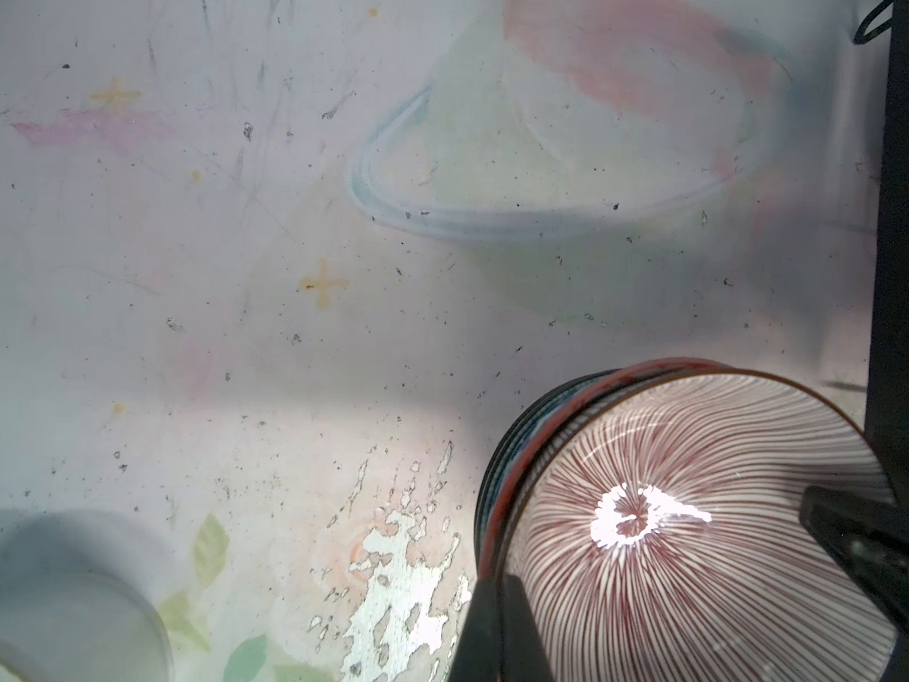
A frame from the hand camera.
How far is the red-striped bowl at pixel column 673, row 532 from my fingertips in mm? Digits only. 83
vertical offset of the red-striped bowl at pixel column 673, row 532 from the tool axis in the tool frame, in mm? down: 26
